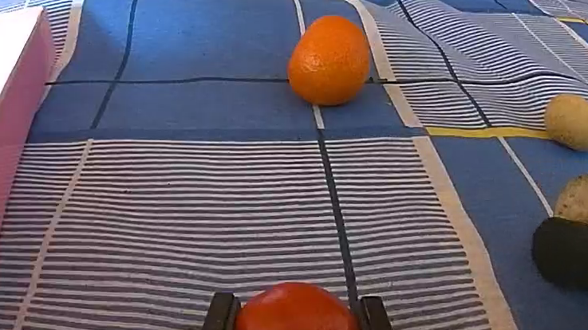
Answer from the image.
1. I'd like to know the width of the orange near <327, 71>. Use cm.
3.3 centimetres.
2. How far is the small yellow fruit near <575, 125> away from the orange near <327, 71>, in cm?
11.1 centimetres.
3. Checking: how far is the orange near <327, 71> from my camera right now, in cm?
19.8 centimetres.
